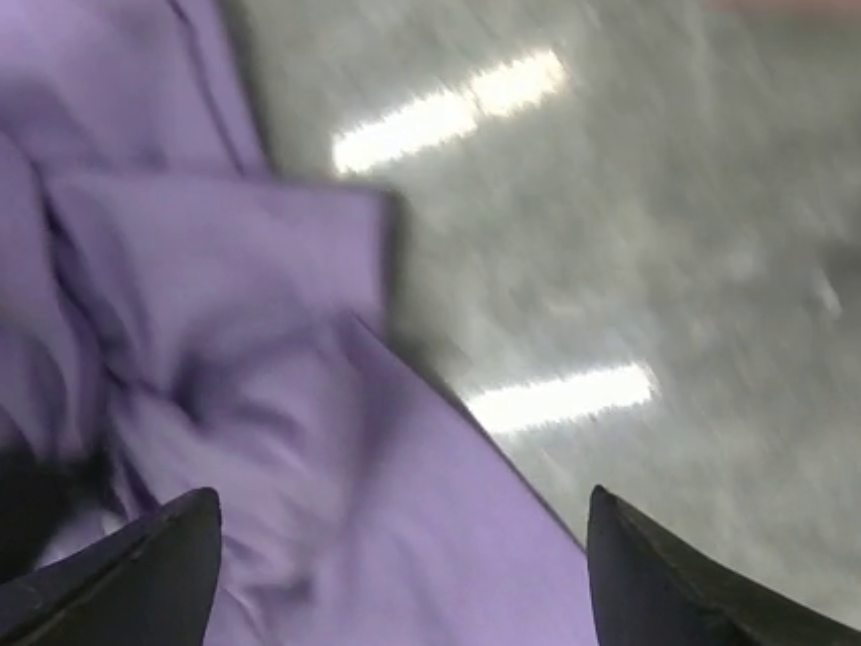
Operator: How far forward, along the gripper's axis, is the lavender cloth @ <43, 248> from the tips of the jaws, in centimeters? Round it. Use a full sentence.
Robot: The forward distance from the fingertips along the tool axis to the lavender cloth @ <43, 248> is 11 cm.
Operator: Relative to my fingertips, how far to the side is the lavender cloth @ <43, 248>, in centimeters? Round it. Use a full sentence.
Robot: For the fingers to line up with the lavender cloth @ <43, 248>, the hand should shift 11 cm to the left.
